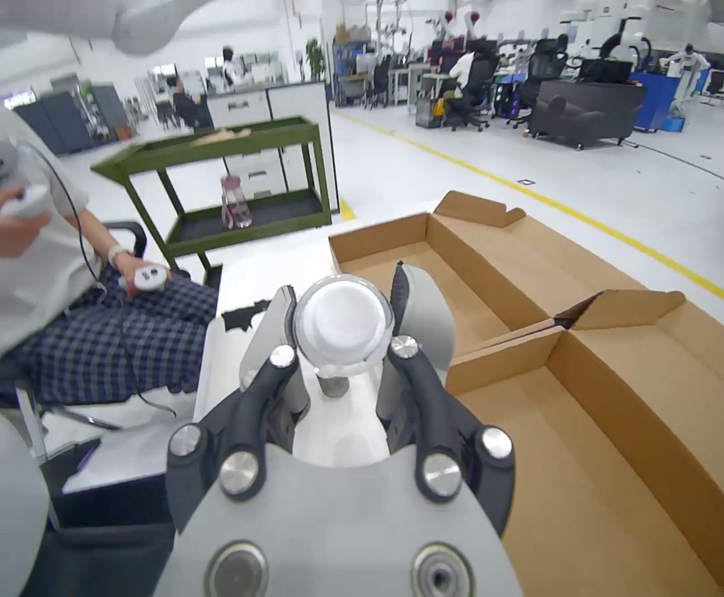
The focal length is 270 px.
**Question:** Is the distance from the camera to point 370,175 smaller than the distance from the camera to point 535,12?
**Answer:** Yep.

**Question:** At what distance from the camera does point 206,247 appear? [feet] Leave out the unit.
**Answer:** 3.4

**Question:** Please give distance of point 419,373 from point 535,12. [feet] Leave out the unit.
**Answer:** 24.4

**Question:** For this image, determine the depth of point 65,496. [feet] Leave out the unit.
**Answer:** 1.6

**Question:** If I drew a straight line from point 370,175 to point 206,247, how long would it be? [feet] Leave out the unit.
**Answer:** 6.9

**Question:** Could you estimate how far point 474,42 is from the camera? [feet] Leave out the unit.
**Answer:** 11.9

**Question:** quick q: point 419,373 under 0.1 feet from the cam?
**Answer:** Nope.

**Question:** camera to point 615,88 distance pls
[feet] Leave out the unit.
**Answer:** 8.5

